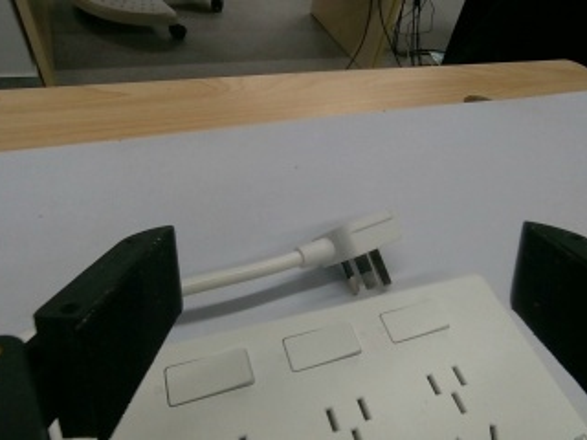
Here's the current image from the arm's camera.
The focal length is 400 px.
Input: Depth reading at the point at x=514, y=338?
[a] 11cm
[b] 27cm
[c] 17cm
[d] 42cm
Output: c
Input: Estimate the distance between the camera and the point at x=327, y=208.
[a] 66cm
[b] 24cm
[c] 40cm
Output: b
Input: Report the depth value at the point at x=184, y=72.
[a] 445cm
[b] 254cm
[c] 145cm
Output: c
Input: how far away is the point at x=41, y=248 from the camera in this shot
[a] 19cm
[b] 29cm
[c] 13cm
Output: a
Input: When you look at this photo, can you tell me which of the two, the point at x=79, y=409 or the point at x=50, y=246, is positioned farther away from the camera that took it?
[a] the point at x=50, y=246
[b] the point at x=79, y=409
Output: a
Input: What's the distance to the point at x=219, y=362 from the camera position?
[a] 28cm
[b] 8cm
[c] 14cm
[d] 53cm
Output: c
